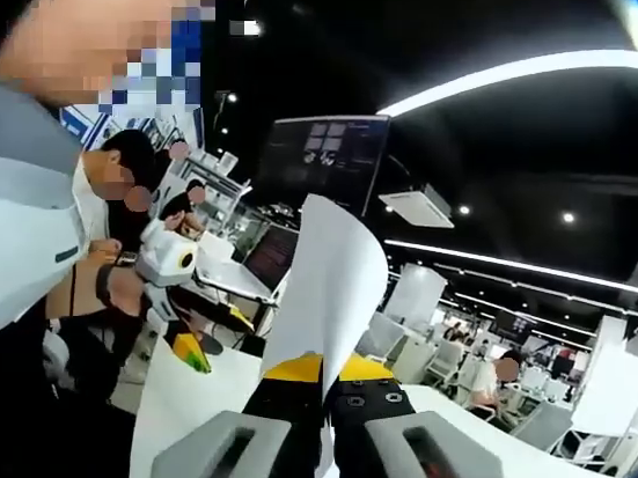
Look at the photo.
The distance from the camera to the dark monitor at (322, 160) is 861 millimeters.
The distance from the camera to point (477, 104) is 1631 millimeters.
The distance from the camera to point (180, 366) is 381 millimeters.
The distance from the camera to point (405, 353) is 3362 millimeters.
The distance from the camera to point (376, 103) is 2380 millimeters.
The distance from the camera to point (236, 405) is 361 millimeters.
